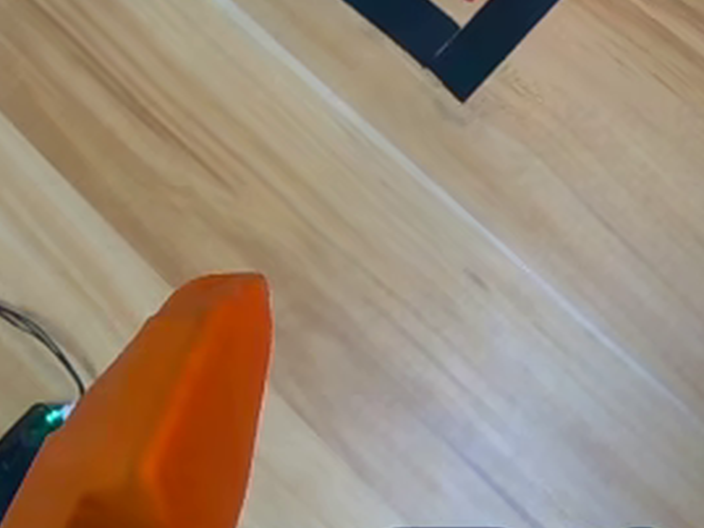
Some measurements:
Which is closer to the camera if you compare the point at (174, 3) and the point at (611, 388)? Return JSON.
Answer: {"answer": "point at (611, 388)"}
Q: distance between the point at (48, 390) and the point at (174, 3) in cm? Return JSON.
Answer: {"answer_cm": 15.1}
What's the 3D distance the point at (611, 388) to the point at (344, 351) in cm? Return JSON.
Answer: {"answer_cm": 9.3}
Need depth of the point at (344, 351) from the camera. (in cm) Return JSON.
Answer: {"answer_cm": 36.2}
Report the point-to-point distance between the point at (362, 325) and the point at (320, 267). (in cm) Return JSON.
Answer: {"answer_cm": 2.6}
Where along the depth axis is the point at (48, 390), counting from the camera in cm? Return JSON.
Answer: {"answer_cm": 39.6}
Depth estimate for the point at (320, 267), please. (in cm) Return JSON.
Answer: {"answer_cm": 36.9}
